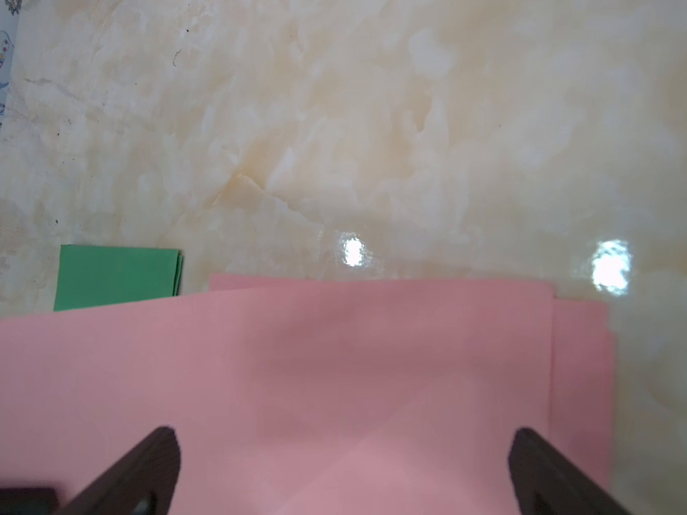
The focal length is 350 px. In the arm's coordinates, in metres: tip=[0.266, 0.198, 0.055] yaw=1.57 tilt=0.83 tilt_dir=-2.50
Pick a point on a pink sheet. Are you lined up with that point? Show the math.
Pink sheet: at (583, 342)
Going straight down, the gripper lands at: (404, 420)
Gap right in the picture ≈ 0.058 m
Gap up in the picture ≈ 0.028 m
Picture right, in the arm's axes = (cos(yaw), sin(yaw)) = (cos(1.57), sin(1.57)) = (0.001, 1.000)
Picture up, in the arm's axes = (-sin(yaw), cos(yaw)) = (-1.000, 0.001)
Move = gap right × picture right + gap up × picture up = 0.058 × (0.001, 1.000) + 0.028 × (-1.000, 0.001) = (-0.028, 0.058) m
Goal = tip + move = (0.266, 0.198) + (-0.028, 0.058) = (0.238, 0.256) m
Length of the move = √((-0.028)² + 0.058²) = 0.064 m
Lined up (within 0.02 m)? 0.064 ≥ 0.02, so no
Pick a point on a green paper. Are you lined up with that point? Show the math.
Green paper: at (103, 276)
Going straight down, the gripper lands at: (404, 420)
Gap right in the picture ≈ -0.257 m
Gap up in the picture ≈ 0.066 m
Picture right, in the arm's axes = (cos(yaw), sin(yaw)) = (cos(1.57), sin(1.57)) = (0.001, 1.000)
Picture up, in the arm's axes = (-sin(yaw), cos(yaw)) = (-1.000, 0.001)
Move = gap right × picture right + gap up × picture up = -0.257 × (0.001, 1.000) + 0.066 × (-1.000, 0.001) = (-0.066, -0.257) m
Goal = tip + move = (0.266, 0.198) + (-0.066, -0.257) = (0.200, -0.059) m
Length of the move = √((-0.066)² + (-0.257)²) = 0.265 m
Lined up (within 0.02 m)? 0.265 ≥ 0.02, so no
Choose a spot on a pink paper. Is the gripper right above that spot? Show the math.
Pink paper: at (48, 404)
Going straight down, the gripper lands at: (404, 420)
Gap right in the picture ≈ -0.089 m
Gap up in the picture ≈ 0.008 m
Picture right, in the arm's axes = (cos(yaw), sin(yaw)) = (cos(1.57), sin(1.57)) = (0.001, 1.000)
Picture up, in the arm's axes = (-sin(yaw), cos(yaw)) = (-1.000, 0.001)
Move = gap right × picture right + gap up × picture up = -0.089 × (0.001, 1.000) + 0.008 × (-1.000, 0.001) = (-0.008, -0.089) m
Goal = tip + move = (0.266, 0.198) + (-0.008, -0.089) = (0.258, 0.109) m
Length of the move = √((-0.008)² + (-0.089)²) = 0.089 m
Lined up (within 0.02 m)? 0.089 ≥ 0.02, so no
